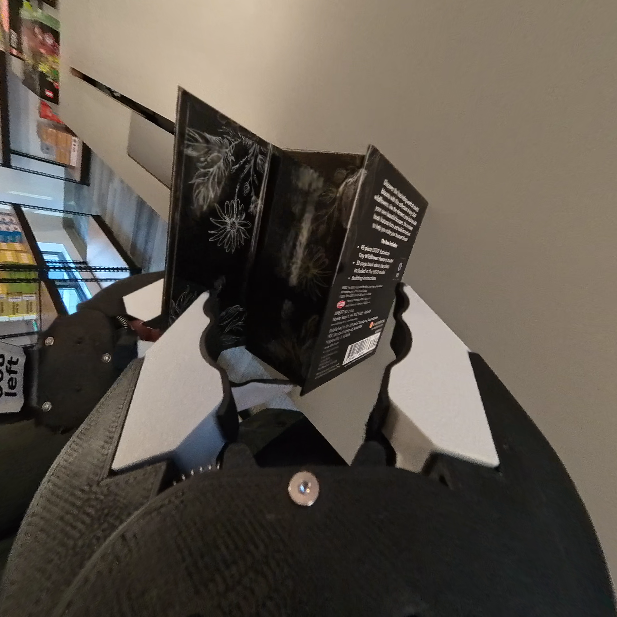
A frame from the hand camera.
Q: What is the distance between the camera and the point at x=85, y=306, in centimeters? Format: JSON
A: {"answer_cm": 17}
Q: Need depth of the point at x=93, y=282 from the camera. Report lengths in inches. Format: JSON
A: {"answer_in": 112}
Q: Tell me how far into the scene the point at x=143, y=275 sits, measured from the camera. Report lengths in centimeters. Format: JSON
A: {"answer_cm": 18}
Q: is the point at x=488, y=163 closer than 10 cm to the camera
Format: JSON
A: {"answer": false}
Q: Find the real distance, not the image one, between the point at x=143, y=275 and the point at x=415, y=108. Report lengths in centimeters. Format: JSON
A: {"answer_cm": 23}
